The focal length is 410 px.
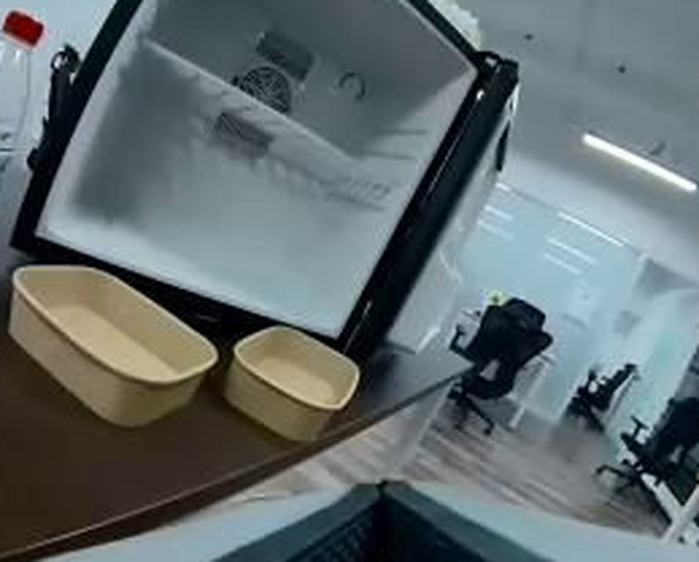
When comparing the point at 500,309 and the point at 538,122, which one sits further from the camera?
the point at 538,122

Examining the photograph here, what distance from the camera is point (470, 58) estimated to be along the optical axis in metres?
0.507

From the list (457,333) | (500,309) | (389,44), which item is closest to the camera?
(389,44)

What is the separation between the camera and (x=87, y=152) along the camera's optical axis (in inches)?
15.90

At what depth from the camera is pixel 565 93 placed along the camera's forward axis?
4154 millimetres

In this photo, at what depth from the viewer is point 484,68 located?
510 millimetres

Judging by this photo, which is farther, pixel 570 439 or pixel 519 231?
pixel 519 231

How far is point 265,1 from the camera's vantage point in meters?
0.546

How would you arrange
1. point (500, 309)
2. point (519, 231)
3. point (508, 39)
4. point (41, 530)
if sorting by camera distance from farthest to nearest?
1. point (519, 231)
2. point (508, 39)
3. point (500, 309)
4. point (41, 530)

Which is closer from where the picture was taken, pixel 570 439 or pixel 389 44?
pixel 389 44

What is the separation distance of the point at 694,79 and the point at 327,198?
4239 mm

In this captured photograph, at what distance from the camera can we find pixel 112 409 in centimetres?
26.1

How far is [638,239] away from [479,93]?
471.0cm

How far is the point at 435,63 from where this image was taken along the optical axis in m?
0.526

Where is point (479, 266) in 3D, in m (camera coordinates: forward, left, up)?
(4.750, -1.555, 0.182)

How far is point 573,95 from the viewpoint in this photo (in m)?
4.102

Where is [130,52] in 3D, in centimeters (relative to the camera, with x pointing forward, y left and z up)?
(36.8, 22.8, 23.4)

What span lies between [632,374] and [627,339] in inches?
18.48

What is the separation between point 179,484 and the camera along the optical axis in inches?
9.58

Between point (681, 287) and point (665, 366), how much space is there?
38.08 inches

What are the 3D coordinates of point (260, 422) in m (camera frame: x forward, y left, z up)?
(0.361, 0.083, -0.130)

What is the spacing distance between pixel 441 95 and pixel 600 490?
12.218 ft

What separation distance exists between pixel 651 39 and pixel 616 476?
13.884ft
